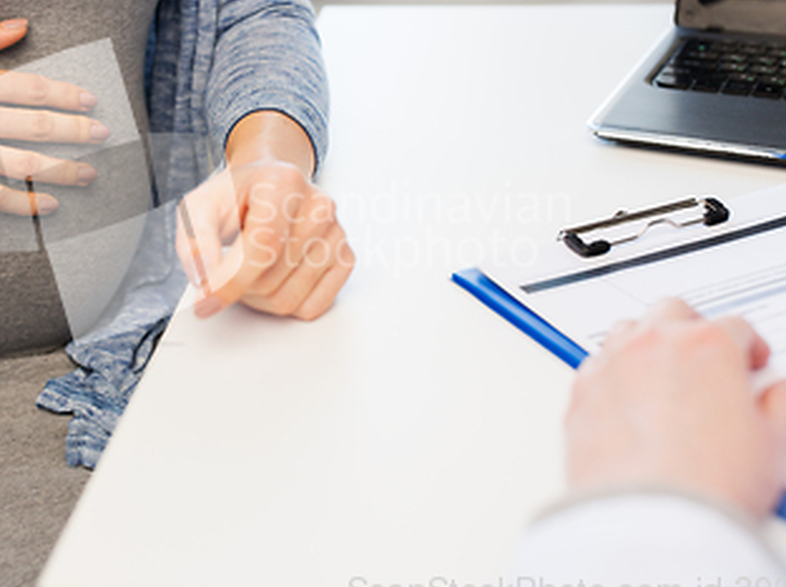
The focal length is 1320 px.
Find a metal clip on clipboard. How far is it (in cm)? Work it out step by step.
Pixel: (641, 224)
Opposite edges: (558, 239), (724, 206)
Size in pixels = sqrt((724 - 558)^2 + (239 - 206)^2) = 169 px
Real size: about 10.5 cm
Distance = focal length * real size / size in pixels = 1320 * 10.5 / 169 = 82.0 cm
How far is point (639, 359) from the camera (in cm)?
63.2
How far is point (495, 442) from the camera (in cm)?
67.6
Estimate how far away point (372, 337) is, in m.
0.760
